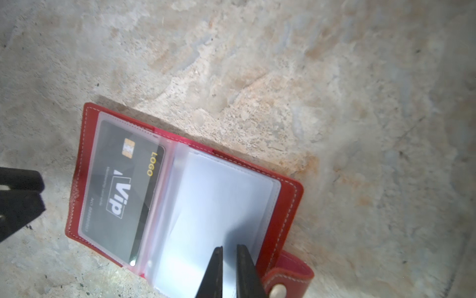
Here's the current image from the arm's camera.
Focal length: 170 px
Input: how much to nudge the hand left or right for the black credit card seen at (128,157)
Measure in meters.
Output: 0.071 m left
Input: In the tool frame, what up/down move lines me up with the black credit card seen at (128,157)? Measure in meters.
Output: 0.036 m up
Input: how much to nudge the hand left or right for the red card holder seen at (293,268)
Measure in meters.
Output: 0.039 m right
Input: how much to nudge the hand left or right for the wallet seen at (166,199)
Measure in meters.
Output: 0.042 m left
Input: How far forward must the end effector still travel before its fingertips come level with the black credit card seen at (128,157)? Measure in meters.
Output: roughly 0.047 m
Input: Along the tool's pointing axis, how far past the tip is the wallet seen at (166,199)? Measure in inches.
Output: roughly 1.2 in
